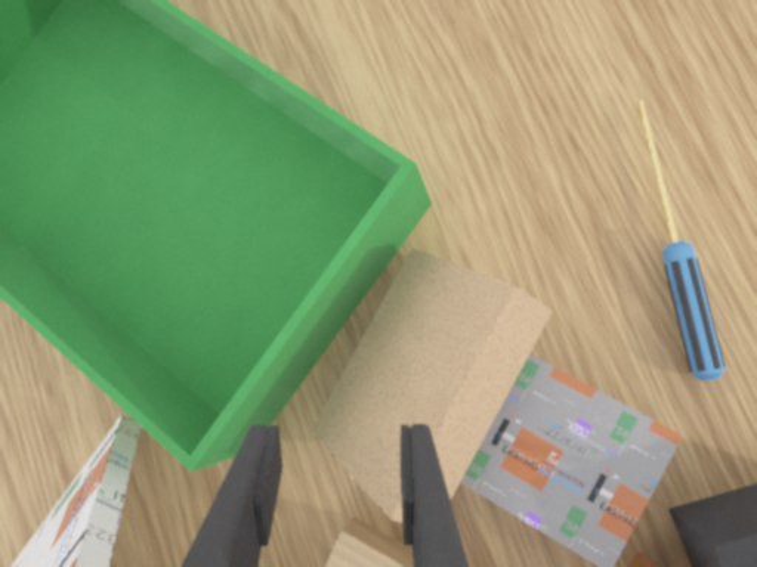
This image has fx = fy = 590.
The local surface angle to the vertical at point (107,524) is 0°.
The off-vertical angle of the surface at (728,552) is 90°.
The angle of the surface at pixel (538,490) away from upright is 90°.
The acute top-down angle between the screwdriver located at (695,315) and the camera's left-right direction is 81°.
